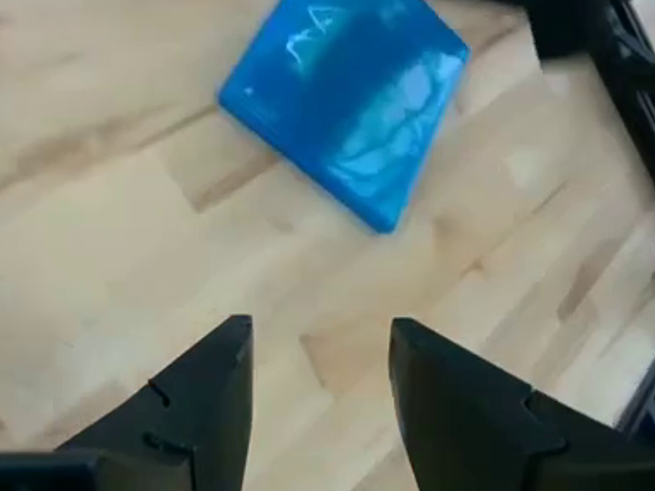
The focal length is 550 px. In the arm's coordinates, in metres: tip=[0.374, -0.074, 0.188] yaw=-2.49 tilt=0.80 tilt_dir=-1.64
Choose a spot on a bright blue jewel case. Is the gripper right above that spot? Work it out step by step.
Bright blue jewel case: at (348, 79)
Where the gripper would land: (79, 357)
Offset right in the picture ≈ 0.155 m
Offset up in the picture ≈ 0.182 m
Picture right, in the arm's axes = (cos(yaw), sin(yaw)) = (cos(-2.49), sin(-2.49)) = (-0.795, -0.606)
Picture up, in the arm's axes = (-sin(yaw), cos(yaw)) = (0.606, -0.795)
Move = offset right * picture right + offset up * picture up = 0.155 * (-0.795, -0.606) + 0.182 * (0.606, -0.795) = (-0.013, -0.239) m
New position = tip + move = (0.374, -0.074) + (-0.013, -0.239) = (0.361, -0.313) m
Length of the move = sqrt((-0.013)^2 + (-0.239)^2) = 0.239 m
Lined up (within 0.02 m)? 0.239 >= 0.02, so no
